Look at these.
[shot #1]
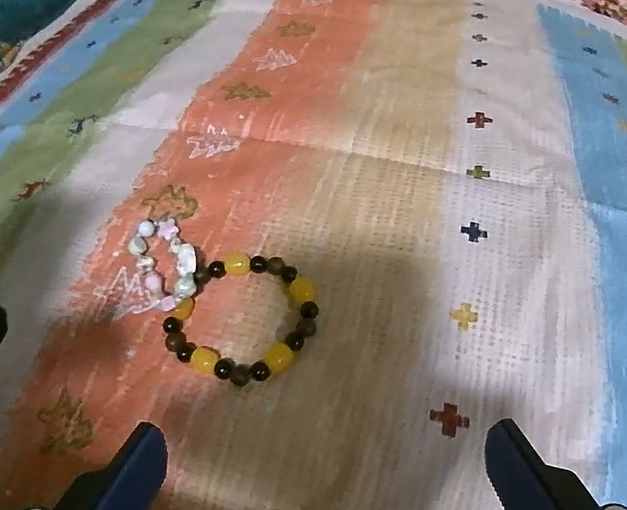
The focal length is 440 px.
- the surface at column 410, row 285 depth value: 9.3 inches.
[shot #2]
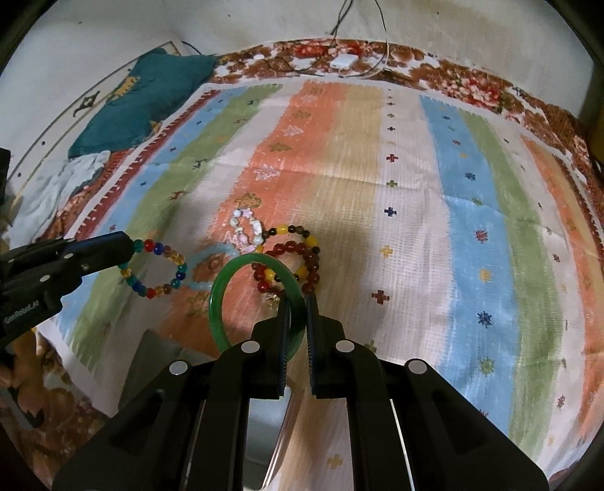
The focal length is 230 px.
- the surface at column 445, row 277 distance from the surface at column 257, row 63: 36.6 inches.
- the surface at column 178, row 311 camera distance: 9.5 inches.
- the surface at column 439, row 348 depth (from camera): 7.4 inches.
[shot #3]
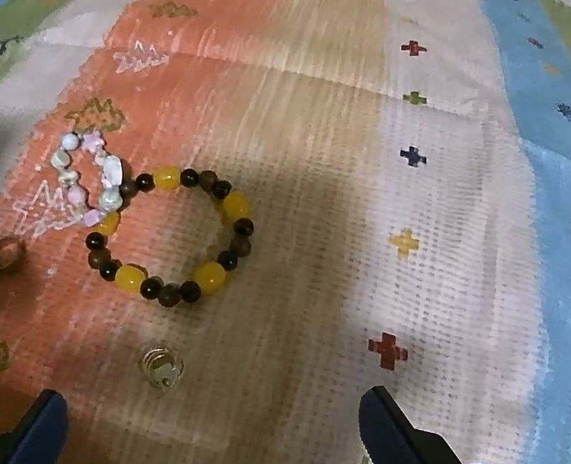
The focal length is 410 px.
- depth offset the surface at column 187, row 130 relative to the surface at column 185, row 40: -1.8 inches.
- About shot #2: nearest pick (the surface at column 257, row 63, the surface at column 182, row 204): The surface at column 182, row 204.
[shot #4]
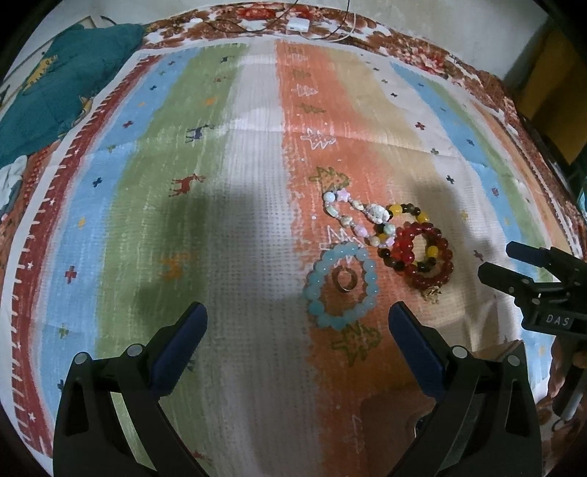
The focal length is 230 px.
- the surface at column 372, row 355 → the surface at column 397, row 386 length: 1.6 inches.
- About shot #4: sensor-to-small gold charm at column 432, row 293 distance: 7.3 inches.
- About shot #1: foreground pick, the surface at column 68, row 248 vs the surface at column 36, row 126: The surface at column 68, row 248.
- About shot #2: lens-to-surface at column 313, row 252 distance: 10.4 inches.
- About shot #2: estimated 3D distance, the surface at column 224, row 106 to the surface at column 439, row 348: 27.0 inches.
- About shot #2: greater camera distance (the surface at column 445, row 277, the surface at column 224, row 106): The surface at column 224, row 106.
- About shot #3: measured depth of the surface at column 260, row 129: 9.2 inches.
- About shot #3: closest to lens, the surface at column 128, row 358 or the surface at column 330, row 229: The surface at column 128, row 358.
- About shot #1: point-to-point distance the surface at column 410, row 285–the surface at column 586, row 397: 4.5 inches.
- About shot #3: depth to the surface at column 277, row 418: 6.2 inches.
